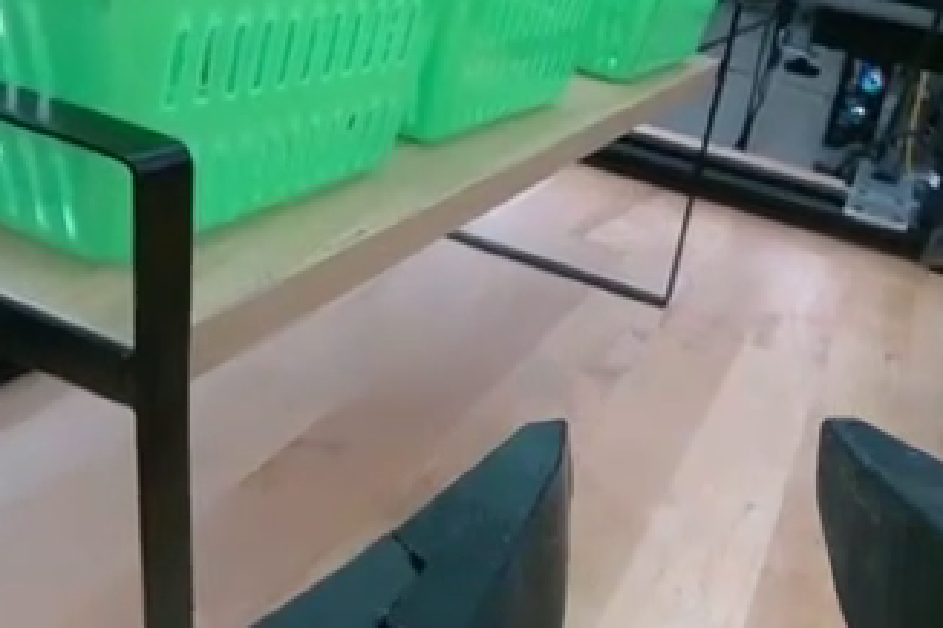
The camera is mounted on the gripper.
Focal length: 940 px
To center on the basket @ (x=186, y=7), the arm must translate left.
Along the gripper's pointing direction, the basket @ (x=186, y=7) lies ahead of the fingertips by 2 inches.
